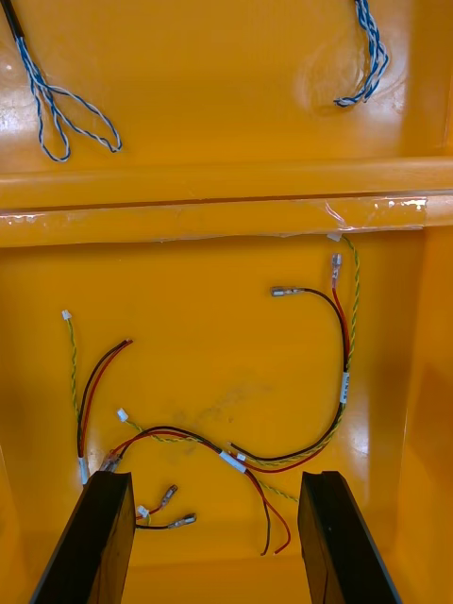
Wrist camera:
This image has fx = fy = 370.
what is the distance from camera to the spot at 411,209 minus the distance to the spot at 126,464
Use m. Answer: -0.103 m.
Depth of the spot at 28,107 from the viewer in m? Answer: 0.210 m.
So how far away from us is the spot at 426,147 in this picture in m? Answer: 0.227 m.
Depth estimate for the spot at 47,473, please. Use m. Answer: 0.275 m.
